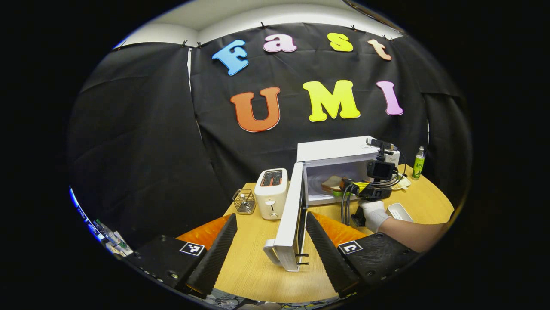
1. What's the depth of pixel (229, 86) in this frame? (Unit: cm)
approx. 71.9 cm
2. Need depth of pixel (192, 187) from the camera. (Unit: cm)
approx. 71.2 cm
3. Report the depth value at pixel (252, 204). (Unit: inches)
approx. 22.4 in
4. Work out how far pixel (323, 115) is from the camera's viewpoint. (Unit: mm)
approx. 755 mm
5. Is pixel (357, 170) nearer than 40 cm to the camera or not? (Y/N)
N
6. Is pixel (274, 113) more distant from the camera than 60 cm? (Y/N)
Y
